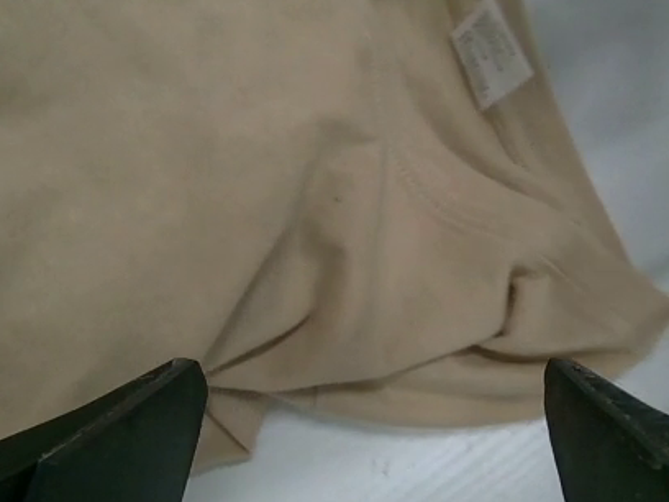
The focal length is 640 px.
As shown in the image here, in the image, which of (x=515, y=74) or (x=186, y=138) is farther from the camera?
(x=515, y=74)

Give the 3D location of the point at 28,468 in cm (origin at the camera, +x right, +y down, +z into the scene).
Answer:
(-4.0, 2.8, 8.5)

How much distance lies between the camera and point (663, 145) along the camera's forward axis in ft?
0.818

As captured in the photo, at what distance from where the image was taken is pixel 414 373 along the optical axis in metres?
0.212

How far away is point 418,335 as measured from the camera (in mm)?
208

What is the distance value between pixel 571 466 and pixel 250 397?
0.117 meters

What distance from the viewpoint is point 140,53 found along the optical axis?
0.195 metres

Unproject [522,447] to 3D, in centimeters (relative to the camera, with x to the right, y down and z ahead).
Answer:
(6.9, 7.2, 22.6)

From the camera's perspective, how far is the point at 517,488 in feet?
0.735

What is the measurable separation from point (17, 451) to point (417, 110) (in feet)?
0.572

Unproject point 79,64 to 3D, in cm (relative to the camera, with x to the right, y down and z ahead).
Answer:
(-7.3, -5.3, 19.5)

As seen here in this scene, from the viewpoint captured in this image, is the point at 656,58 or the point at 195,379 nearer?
the point at 195,379

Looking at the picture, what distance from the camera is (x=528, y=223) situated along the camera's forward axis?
0.716 feet

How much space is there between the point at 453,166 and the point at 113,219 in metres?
0.113

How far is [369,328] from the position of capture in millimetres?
203

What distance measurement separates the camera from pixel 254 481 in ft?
0.703

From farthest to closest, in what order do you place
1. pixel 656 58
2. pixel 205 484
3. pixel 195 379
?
pixel 656 58 → pixel 205 484 → pixel 195 379

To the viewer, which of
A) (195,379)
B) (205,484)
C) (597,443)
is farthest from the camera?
(205,484)

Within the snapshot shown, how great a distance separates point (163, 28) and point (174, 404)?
4.53 inches

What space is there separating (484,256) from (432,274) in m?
0.019

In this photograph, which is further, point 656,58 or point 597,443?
point 656,58

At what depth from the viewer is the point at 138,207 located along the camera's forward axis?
188 mm

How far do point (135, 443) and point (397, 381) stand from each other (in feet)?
0.374
